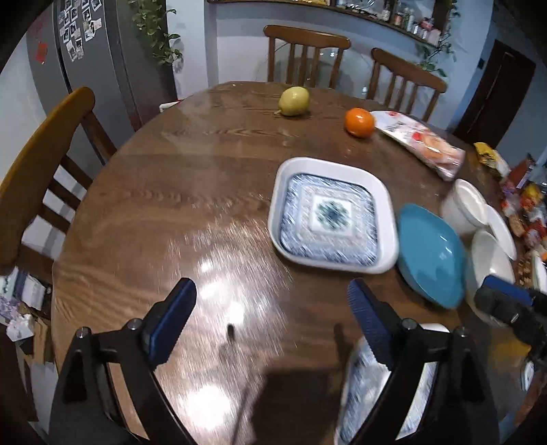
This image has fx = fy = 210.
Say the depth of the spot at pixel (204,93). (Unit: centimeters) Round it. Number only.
42
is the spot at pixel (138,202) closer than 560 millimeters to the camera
yes
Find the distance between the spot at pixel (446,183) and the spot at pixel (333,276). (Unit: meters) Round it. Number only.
0.34
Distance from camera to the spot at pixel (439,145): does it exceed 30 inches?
no
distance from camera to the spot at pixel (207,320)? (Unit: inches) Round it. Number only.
7
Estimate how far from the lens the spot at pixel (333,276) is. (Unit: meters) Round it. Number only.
0.21
